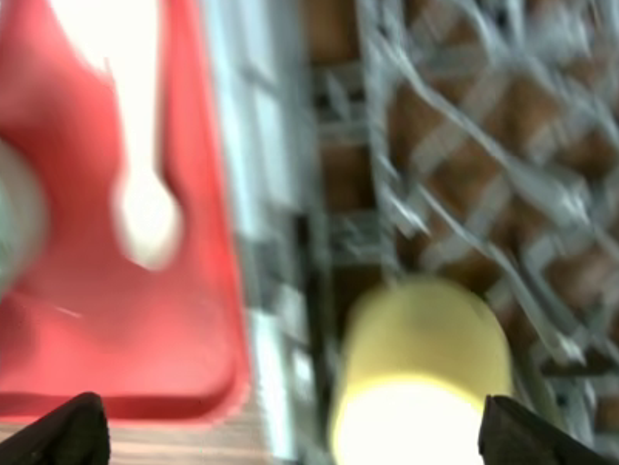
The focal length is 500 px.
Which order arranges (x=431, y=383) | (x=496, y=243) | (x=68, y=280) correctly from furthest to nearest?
(x=68, y=280) > (x=496, y=243) > (x=431, y=383)

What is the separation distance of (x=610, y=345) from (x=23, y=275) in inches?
13.68

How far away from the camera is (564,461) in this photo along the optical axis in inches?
2.68

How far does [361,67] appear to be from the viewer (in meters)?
0.244

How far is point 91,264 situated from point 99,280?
0.011 m

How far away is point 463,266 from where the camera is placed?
0.867 ft

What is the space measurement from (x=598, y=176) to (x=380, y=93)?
0.111 meters

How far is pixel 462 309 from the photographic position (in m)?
0.245

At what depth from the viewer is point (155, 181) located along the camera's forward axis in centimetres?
27.3

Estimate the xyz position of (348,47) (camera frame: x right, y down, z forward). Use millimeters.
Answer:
(19, -90, 243)

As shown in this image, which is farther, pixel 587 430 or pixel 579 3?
pixel 587 430

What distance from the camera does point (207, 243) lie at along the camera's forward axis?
28.7 centimetres

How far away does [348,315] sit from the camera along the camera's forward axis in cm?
28.3

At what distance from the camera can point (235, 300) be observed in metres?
0.294

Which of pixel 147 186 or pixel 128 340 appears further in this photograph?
pixel 128 340

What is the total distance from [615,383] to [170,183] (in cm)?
26.4

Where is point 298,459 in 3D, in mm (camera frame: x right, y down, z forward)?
(-5, 96, 211)
